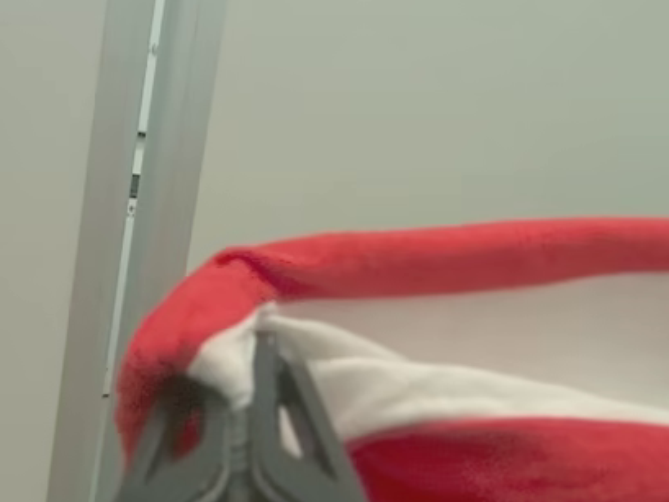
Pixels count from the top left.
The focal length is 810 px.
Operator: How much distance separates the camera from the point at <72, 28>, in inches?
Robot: 17.5 inches
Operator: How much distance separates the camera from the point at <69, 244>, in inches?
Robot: 18.3 inches
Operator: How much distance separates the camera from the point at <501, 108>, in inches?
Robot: 26.2 inches
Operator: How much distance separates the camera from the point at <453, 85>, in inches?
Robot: 24.9 inches
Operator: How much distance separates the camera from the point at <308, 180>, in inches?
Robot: 22.4 inches
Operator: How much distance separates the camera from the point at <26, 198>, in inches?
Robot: 17.4 inches
